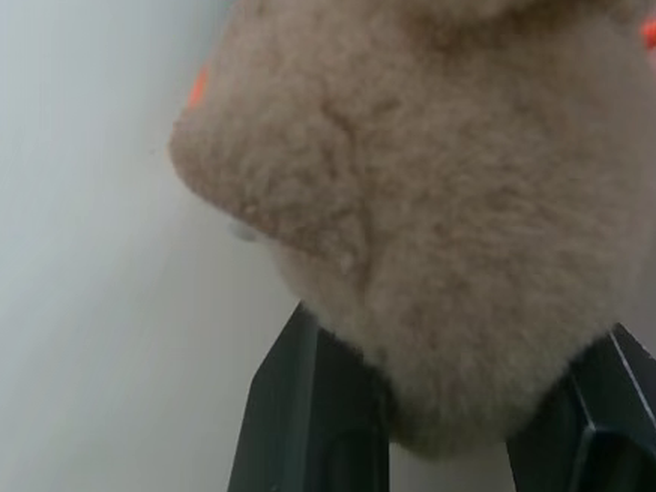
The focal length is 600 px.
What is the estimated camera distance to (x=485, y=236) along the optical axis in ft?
0.19

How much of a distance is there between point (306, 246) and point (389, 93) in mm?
17

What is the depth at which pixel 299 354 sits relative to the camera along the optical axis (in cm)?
6.3

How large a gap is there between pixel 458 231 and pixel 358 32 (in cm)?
2.3

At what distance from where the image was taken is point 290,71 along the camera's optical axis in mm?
60

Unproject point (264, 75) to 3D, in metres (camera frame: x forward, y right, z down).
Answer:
(0.060, -0.006, -0.018)

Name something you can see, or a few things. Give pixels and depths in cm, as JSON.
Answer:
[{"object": "tan plush toy", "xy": [442, 144], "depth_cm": 5.7}]

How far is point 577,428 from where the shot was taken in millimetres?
58

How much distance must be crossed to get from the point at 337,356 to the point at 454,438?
1.6cm

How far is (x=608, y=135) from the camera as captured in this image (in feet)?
0.19

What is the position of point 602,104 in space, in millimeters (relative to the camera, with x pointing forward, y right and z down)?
(57, 28, -14)

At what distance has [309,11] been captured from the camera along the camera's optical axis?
6.1 centimetres

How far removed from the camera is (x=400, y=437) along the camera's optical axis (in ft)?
0.21

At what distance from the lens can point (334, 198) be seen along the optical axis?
58 mm

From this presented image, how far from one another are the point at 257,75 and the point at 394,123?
0.050 ft
